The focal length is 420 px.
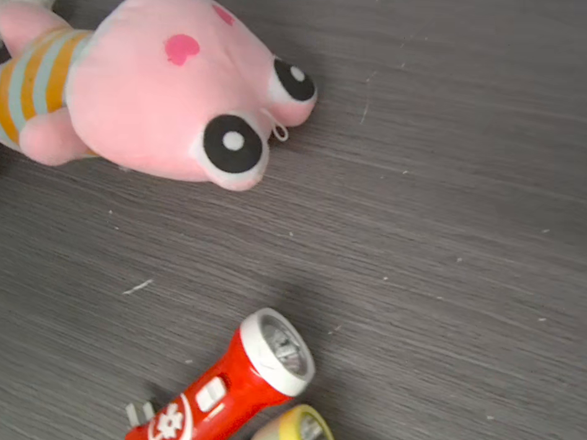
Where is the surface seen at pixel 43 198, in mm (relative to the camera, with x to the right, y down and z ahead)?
(-182, -13, 345)

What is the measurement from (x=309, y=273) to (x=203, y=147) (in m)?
0.10

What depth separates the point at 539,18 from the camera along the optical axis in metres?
0.24

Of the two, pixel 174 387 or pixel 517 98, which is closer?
pixel 517 98

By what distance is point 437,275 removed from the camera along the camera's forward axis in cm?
23.3

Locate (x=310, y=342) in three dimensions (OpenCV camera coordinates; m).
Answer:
(0.012, 0.070, 0.251)

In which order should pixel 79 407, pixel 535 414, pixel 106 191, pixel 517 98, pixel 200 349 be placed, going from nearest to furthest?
pixel 535 414 → pixel 517 98 → pixel 200 349 → pixel 79 407 → pixel 106 191

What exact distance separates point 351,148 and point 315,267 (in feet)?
0.24

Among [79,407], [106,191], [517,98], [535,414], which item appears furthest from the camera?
[106,191]

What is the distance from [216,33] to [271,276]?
131 mm

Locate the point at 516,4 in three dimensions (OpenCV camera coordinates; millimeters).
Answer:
(140, -126, 252)

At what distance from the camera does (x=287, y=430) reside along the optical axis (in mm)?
210

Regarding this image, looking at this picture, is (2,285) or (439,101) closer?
(439,101)

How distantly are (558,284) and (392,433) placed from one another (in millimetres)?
122

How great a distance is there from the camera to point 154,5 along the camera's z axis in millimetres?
223

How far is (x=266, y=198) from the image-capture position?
0.923 ft

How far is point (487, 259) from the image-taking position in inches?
8.87

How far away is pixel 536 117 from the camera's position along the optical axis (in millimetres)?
233

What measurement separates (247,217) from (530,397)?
19.8 centimetres

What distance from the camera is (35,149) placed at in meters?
0.25

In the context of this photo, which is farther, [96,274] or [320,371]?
[96,274]

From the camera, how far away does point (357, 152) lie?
0.876 ft

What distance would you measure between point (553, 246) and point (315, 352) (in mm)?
150
